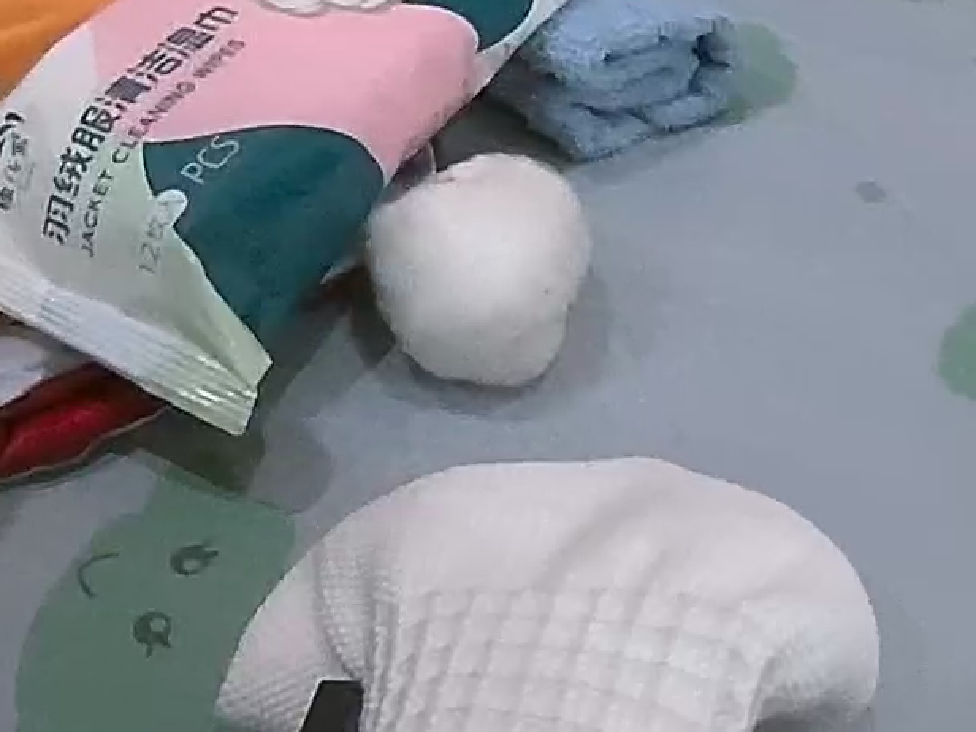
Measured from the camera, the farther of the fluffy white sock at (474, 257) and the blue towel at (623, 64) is the blue towel.
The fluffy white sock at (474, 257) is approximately 37 mm in width.
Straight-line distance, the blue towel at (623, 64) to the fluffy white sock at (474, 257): 81 mm.
